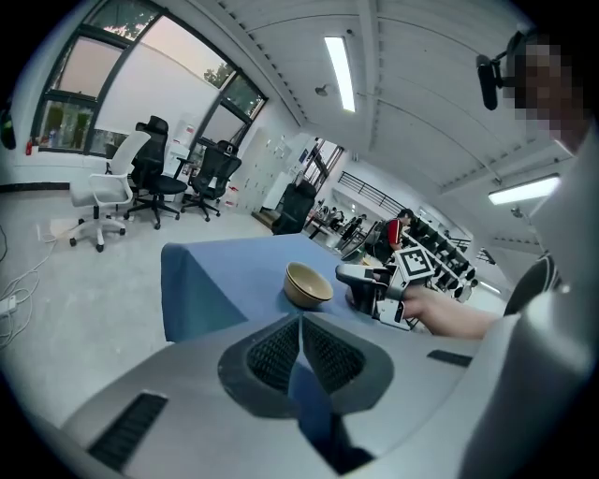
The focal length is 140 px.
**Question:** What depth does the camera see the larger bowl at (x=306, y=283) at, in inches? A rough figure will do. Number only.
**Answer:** 13

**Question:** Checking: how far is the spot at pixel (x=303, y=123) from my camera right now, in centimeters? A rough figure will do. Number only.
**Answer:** 329

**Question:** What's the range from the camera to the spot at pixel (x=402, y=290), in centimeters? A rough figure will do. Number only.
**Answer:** 21

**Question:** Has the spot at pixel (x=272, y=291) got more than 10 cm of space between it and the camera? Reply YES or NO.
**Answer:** YES.

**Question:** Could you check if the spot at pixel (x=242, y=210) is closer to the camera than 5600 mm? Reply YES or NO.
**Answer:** YES.

